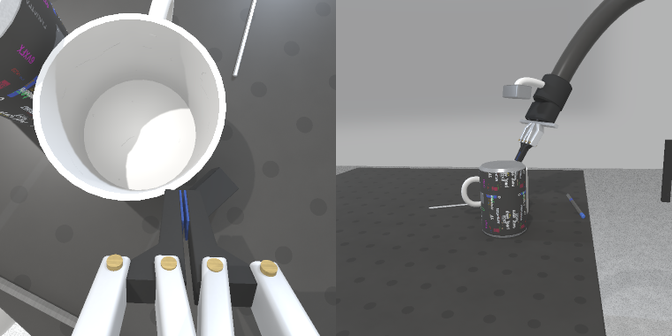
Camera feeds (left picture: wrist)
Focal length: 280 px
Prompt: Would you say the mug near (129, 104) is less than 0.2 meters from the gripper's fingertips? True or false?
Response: true

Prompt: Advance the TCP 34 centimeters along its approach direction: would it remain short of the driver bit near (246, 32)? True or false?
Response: false

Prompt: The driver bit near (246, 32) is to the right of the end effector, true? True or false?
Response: true

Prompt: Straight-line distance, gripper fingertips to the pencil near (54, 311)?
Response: The separation between the fingertips and the pencil near (54, 311) measures 5.4 inches.

